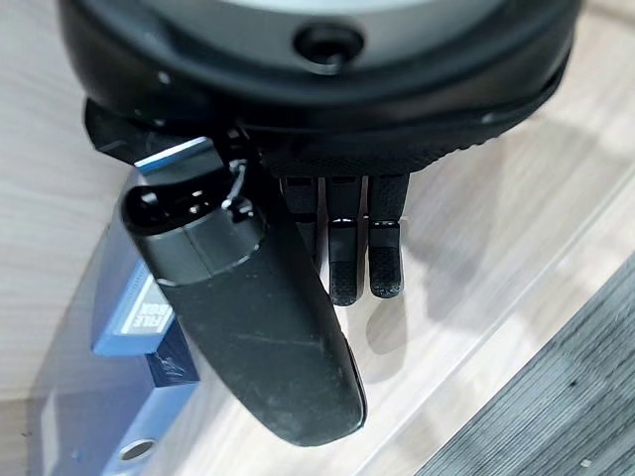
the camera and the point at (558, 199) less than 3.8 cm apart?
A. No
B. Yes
A
